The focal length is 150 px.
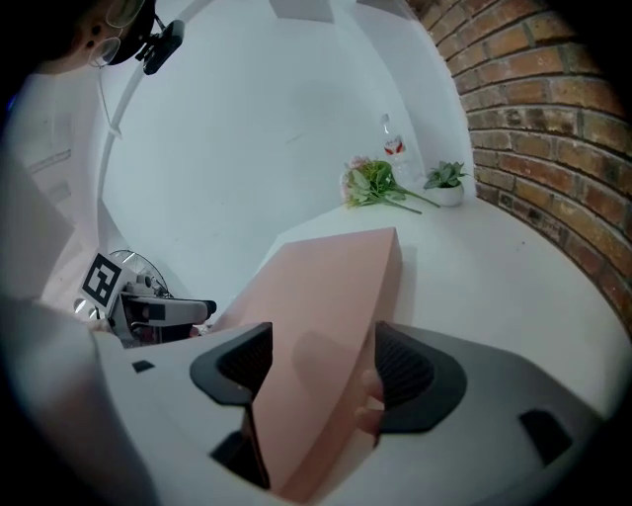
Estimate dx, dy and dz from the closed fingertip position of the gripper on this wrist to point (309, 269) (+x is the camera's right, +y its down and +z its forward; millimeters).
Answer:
(-1, -35, 47)

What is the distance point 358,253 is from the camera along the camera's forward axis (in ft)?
0.471

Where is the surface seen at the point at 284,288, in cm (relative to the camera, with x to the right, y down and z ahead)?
(-3.4, 3.7, 14.9)

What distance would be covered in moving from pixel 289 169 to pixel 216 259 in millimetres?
760

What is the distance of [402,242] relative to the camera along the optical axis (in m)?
0.244

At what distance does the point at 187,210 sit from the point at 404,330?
42.71 inches

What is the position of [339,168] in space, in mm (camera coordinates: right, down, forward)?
(85, -330, 540)

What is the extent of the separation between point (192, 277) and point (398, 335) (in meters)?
1.505

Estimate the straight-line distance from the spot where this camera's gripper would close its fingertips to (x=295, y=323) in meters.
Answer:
0.018

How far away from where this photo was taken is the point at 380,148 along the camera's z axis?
1.557ft

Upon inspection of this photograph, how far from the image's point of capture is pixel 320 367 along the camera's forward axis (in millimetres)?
110

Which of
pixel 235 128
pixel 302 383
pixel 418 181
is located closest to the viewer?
pixel 302 383

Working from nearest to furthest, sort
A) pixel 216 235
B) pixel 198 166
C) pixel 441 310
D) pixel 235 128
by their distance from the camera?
pixel 441 310 < pixel 235 128 < pixel 198 166 < pixel 216 235

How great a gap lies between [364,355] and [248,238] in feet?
2.617

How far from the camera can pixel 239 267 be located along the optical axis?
0.897 metres

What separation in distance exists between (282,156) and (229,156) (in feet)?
0.845

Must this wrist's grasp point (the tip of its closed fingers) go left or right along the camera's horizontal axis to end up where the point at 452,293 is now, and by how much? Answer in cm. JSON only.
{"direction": "right", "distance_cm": 16.5}

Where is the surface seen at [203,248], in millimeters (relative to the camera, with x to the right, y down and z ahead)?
(-761, -25, 858)

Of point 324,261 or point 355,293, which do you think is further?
point 324,261

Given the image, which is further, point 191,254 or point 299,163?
point 191,254

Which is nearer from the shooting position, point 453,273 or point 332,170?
point 453,273

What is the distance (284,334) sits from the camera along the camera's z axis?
0.378ft

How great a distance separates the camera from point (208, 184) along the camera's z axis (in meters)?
0.620

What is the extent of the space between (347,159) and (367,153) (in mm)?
83

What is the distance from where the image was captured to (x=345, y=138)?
0.478 metres

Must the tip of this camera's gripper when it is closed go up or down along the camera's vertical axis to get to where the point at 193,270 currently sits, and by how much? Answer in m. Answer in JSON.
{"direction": "down", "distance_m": 0.093}

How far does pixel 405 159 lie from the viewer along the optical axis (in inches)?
14.66
